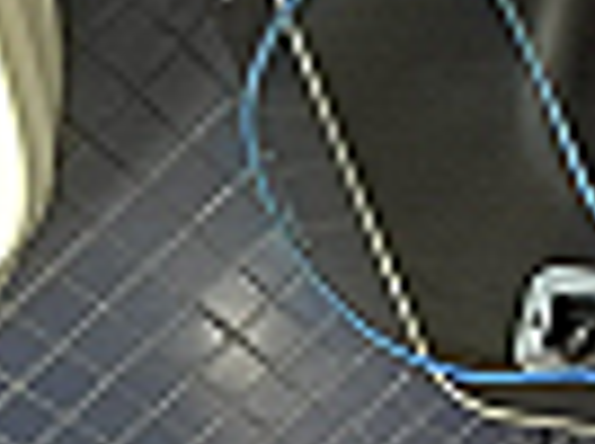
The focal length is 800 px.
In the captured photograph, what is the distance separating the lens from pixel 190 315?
28.21 inches

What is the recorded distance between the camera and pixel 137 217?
0.680 m

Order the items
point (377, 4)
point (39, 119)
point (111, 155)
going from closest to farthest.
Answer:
point (39, 119)
point (377, 4)
point (111, 155)

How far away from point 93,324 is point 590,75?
506mm

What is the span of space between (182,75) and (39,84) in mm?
443

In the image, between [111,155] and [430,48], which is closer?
[430,48]

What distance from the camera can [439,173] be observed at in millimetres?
340

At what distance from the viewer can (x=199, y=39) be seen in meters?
0.637

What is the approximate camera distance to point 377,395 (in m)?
0.774

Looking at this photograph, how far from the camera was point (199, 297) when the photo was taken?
71.2 centimetres

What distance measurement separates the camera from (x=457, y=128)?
0.335m

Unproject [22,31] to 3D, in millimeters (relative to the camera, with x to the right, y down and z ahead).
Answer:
(-65, -45, 202)

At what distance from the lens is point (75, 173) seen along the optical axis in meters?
0.659

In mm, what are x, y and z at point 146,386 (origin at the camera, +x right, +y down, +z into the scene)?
(-135, 150, 735)

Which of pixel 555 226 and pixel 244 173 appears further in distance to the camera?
pixel 244 173

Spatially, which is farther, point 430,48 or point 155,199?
point 155,199

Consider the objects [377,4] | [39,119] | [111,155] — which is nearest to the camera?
[39,119]

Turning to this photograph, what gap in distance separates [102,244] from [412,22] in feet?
1.408

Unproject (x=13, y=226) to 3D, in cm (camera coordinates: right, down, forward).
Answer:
(-7.1, 0.1, 21.0)

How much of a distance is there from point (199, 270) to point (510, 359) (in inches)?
15.14

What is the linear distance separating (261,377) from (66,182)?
0.811 feet

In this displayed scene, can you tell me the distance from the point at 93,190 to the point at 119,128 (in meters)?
0.056

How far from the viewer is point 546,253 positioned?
35.6 centimetres
